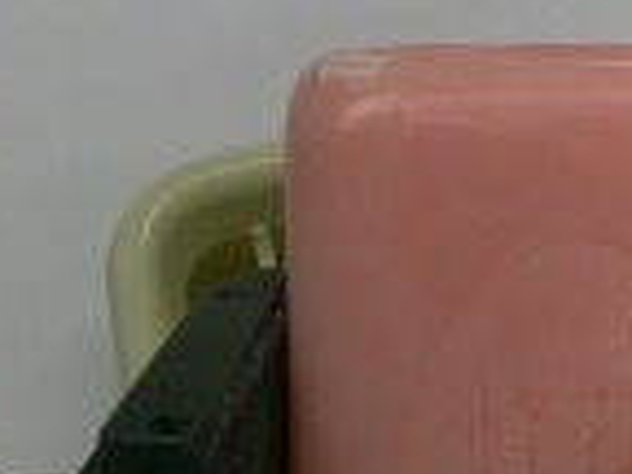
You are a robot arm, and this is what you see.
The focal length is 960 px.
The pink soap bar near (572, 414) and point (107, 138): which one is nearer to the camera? The pink soap bar near (572, 414)
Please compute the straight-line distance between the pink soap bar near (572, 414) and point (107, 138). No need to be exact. 15 centimeters
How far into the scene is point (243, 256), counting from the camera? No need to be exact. 17 centimeters
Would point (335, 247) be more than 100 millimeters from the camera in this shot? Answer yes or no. No
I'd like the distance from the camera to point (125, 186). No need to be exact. 20 centimeters
